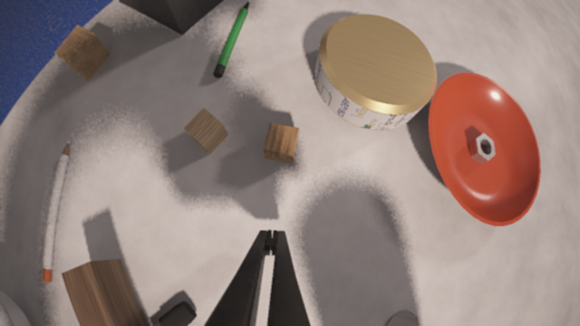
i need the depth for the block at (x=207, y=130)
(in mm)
Approx. 160mm
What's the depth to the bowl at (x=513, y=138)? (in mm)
Approx. 177mm
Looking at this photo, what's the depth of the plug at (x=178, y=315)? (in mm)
Approx. 138mm
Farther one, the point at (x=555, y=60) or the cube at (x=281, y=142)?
The point at (x=555, y=60)
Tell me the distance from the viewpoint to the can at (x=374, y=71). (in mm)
Approx. 155mm
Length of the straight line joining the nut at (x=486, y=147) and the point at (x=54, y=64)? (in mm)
Approx. 422mm
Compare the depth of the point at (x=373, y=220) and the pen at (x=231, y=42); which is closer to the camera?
The point at (x=373, y=220)
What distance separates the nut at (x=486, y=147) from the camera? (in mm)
Approx. 174mm
